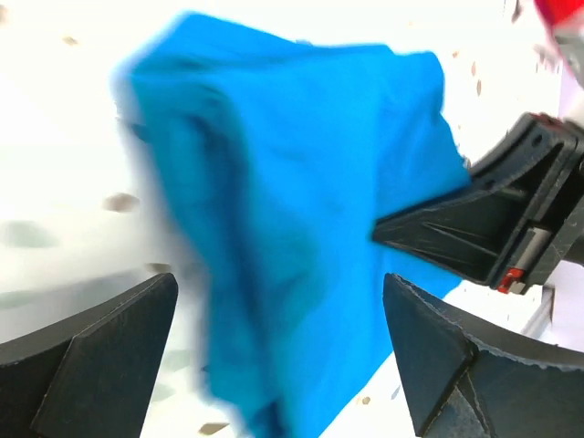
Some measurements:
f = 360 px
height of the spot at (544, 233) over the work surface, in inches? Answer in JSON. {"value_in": 4.3}
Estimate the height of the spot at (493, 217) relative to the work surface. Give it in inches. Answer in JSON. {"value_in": 3.2}
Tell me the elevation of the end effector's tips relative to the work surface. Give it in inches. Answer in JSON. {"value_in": 1.9}
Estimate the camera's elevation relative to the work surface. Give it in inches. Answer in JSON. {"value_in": 6.3}
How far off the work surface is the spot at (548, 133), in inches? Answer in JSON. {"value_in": 4.2}
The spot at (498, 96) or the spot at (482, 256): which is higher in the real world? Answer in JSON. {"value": "spot at (482, 256)"}
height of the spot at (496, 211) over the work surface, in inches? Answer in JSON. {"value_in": 3.3}
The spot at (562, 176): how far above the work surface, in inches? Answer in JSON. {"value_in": 4.4}
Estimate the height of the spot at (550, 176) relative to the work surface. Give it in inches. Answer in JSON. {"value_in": 4.3}
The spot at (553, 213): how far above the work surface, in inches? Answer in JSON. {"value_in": 4.3}
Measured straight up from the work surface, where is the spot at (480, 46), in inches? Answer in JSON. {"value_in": 0.0}
